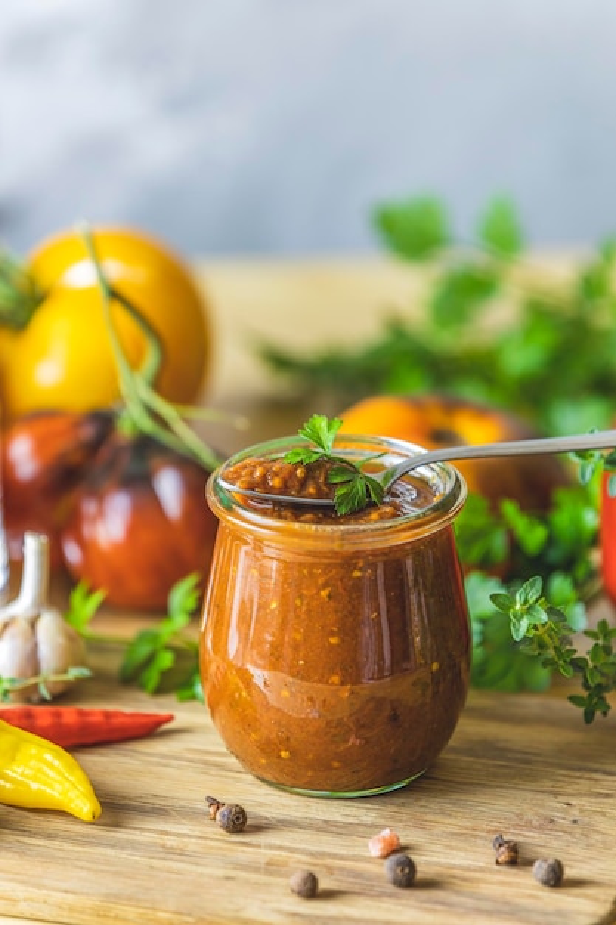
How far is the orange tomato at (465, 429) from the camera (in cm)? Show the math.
Opposite edges: (349, 407), (551, 500)
Actual size ~ 6.9 cm
Size in the image = sqrt((551 - 349)**2 + (500 - 407)**2) = 222 px
Focal length ~ 2430 px
Depth = focal length * actual size / size in the image = 2430 * 6.9 / 222 = 75.5 cm
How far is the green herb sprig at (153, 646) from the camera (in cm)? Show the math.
Opposite edges: (66, 612), (196, 611)
Actual size ~ 3.7 cm
Size in the image = sqrt((196 - 66)**2 + (612 - 611)**2) = 130 px
Depth = focal length * actual size / size in the image = 2430 * 3.7 / 130 = 69.2 cm
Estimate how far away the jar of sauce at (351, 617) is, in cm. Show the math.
Opposite edges: (298, 436), (298, 793)
Actual size ~ 9.0 cm
Size in the image = 793 - 436 = 357 px
Depth = focal length * actual size / size in the image = 2430 * 9.0 / 357 = 61.3 cm
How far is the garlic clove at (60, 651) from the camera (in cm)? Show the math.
Opposite edges: (49, 607), (57, 695)
Actual size ~ 2.5 cm
Size in the image = sqrt((57 - 49)**2 + (695 - 607)**2) = 88 px
Depth = focal length * actual size / size in the image = 2430 * 2.5 / 88 = 69.0 cm
